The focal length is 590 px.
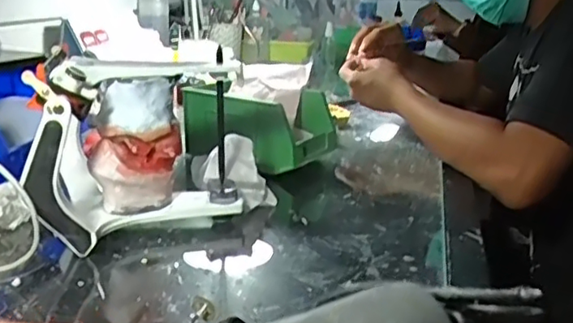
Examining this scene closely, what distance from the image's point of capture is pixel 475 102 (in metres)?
1.230

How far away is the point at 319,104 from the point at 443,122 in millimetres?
158

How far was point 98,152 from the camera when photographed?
0.491m

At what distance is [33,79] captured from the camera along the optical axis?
1.410 ft

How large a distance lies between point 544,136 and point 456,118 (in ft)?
0.381

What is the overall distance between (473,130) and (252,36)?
3.194 feet

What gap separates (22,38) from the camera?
0.970m

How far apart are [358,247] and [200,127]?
288mm

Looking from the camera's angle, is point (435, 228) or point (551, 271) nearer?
point (435, 228)

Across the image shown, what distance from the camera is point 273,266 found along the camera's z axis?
1.544 feet

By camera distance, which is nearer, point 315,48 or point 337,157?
point 337,157

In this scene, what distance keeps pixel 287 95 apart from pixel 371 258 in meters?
0.317

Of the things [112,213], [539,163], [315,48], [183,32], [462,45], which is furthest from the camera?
[462,45]

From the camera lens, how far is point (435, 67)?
3.460ft

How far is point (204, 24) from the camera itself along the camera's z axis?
1.489 meters

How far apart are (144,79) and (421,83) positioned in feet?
2.396

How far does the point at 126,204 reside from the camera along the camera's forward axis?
0.505 metres

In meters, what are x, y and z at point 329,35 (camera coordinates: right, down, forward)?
(0.119, -0.346, 1.626)

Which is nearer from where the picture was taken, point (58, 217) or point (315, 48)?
point (58, 217)

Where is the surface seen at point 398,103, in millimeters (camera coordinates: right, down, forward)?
(163, -85, 866)

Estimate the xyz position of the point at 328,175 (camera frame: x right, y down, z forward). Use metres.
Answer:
(0.053, 0.018, 0.759)

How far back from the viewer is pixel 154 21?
1262 millimetres

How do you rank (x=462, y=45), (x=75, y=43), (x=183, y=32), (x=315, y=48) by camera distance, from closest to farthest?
(x=75, y=43) < (x=183, y=32) < (x=315, y=48) < (x=462, y=45)
